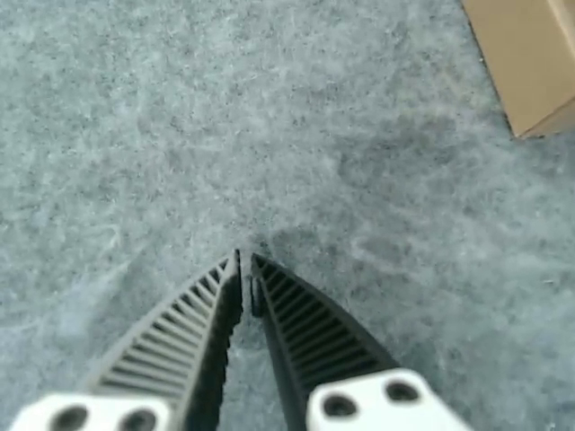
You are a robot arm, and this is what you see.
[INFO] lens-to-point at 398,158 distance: 6 inches
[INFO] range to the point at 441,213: 6 inches
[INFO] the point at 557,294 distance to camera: 6 inches
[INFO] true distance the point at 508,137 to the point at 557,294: 2 inches
